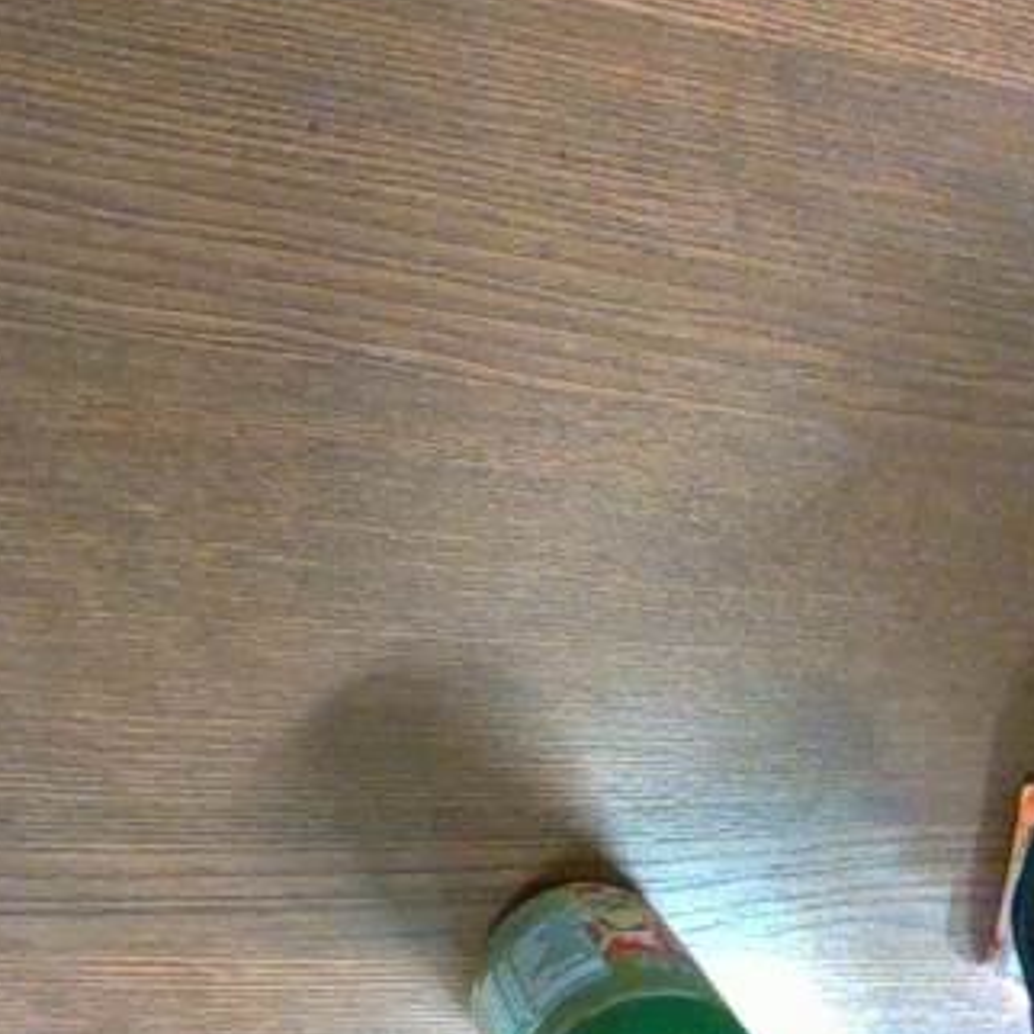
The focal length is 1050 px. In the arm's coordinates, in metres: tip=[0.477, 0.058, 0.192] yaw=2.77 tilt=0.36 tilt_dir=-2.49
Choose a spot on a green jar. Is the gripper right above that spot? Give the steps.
Green jar: at (611, 1029)
Going straight down, the gripper lands at: (295, 542)
Offset right in the picture ~ 0.073 m
Offset up in the picture ~ -0.113 m
Picture right, in the arm's axes = (cos(yaw), sin(yaw)) = (cos(2.77), sin(2.77)) = (-0.932, 0.363)
Picture up, in the arm's axes = (-sin(yaw), cos(yaw)) = (-0.363, -0.932)
Move = offset right * picture right + offset up * picture up = 0.073 * (-0.932, 0.363) + (-0.113) * (-0.363, -0.932) = (-0.027, 0.132) m
New position = tip + move = (0.477, 0.058) + (-0.027, 0.132) = (0.450, 0.190) m
Distance to move = sqrt((-0.027)**2 + 0.132**2) = 0.135 m
Lined up (within 0.02 m)? 0.135 >= 0.02, so no
